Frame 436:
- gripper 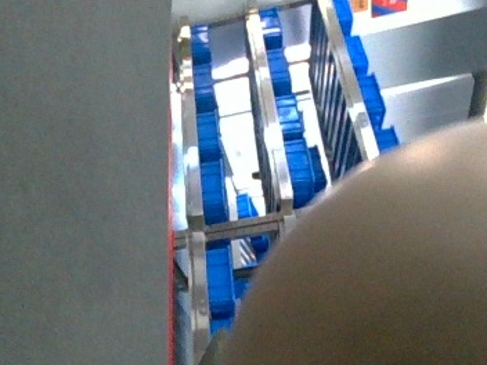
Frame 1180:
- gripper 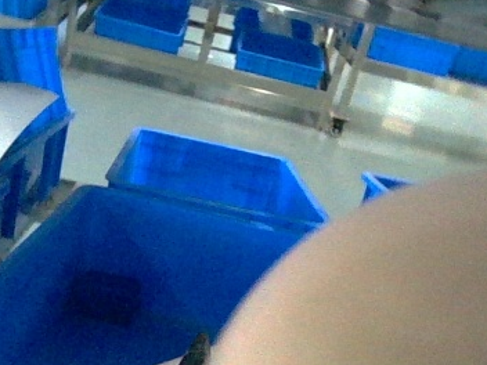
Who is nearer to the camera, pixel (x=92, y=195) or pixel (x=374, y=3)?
Measured from the camera, the closer of pixel (x=92, y=195) and pixel (x=374, y=3) is pixel (x=92, y=195).
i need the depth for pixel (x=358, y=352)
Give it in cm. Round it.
Relative to the camera, pixel (x=358, y=352) sits at a depth of 6 cm.
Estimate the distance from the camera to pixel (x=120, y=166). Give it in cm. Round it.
The photo places pixel (x=120, y=166) at a depth of 79 cm.
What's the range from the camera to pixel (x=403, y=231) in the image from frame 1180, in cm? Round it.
Seen from the camera, pixel (x=403, y=231) in the image from frame 1180 lies at a depth of 7 cm.
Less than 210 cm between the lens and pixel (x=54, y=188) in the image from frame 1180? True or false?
True
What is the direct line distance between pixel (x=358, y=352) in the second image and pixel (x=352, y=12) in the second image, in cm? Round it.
The estimated distance from pixel (x=352, y=12) in the second image to pixel (x=358, y=352) in the second image is 93 cm.
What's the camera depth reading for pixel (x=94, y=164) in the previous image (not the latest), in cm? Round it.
Pixel (x=94, y=164) in the previous image (not the latest) lies at roughly 55 cm from the camera.
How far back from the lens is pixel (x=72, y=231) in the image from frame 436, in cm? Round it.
The estimated depth of pixel (x=72, y=231) in the image from frame 436 from the camera is 46 cm.
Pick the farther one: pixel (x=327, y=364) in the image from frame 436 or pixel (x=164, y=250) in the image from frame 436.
Of pixel (x=327, y=364) in the image from frame 436 and pixel (x=164, y=250) in the image from frame 436, the camera is farther from pixel (x=164, y=250) in the image from frame 436.
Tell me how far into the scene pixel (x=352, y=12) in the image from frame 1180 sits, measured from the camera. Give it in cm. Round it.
Pixel (x=352, y=12) in the image from frame 1180 lies at roughly 93 cm from the camera.
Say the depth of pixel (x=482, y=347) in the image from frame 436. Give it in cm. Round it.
The distance from the camera to pixel (x=482, y=347) in the image from frame 436 is 6 cm.
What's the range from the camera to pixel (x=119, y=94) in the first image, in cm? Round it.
Along the camera's viewing axis, pixel (x=119, y=94) in the first image is 68 cm out.
